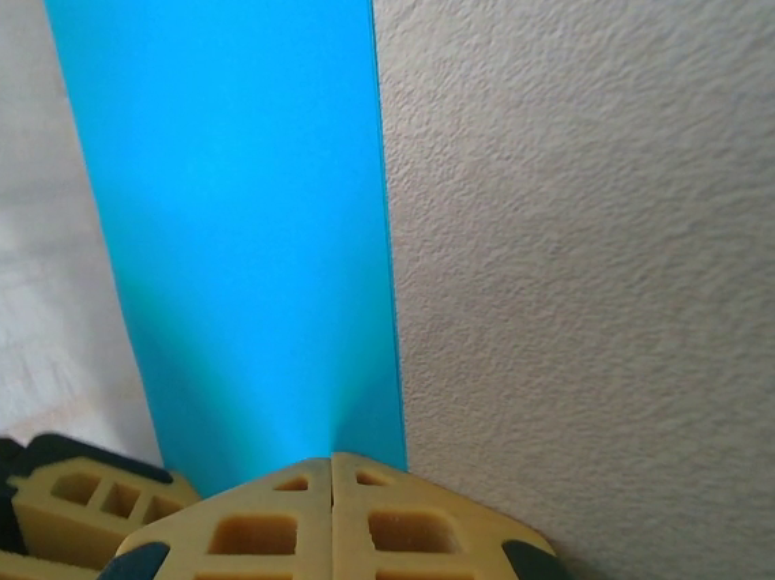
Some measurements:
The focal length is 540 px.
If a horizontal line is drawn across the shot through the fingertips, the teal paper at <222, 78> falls above it.
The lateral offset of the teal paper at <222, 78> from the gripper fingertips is 17 millimeters left.
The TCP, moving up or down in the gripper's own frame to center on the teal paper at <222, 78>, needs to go 64 millimeters up.
